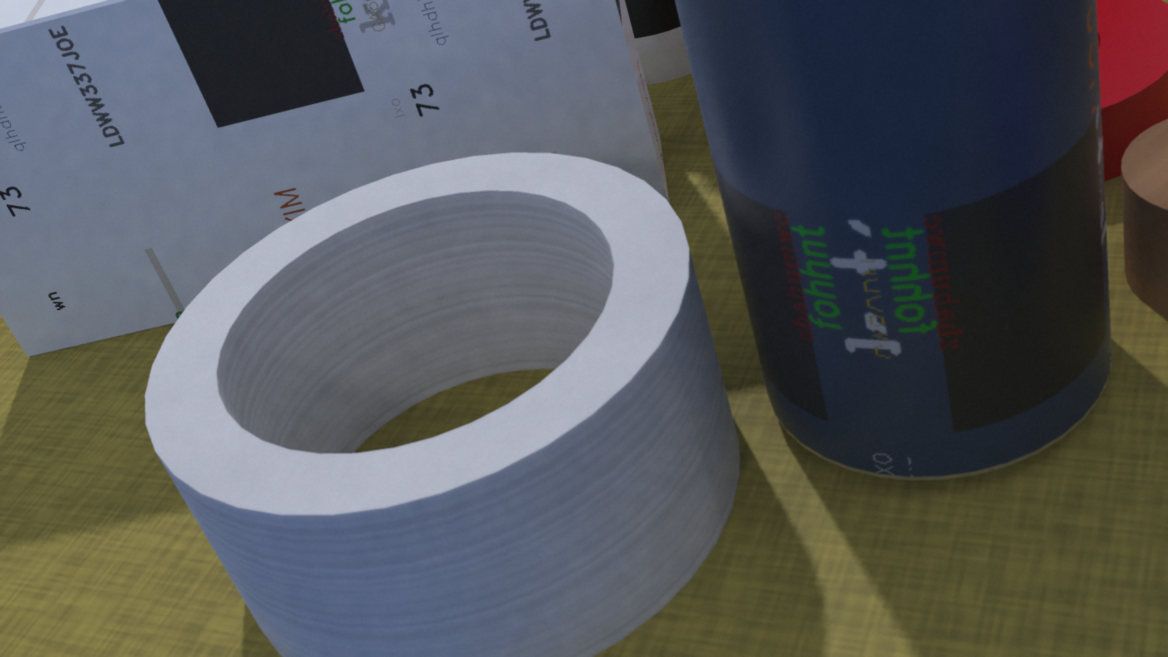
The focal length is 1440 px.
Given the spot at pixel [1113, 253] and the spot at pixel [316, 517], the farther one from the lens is the spot at pixel [1113, 253].
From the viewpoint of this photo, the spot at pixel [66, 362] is 37.3 centimetres away.
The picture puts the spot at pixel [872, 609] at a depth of 24.4 centimetres.
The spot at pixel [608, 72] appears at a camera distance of 33.3 centimetres.
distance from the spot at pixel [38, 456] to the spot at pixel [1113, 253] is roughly 24.9 centimetres
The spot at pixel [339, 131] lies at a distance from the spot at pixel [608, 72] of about 6.5 centimetres.
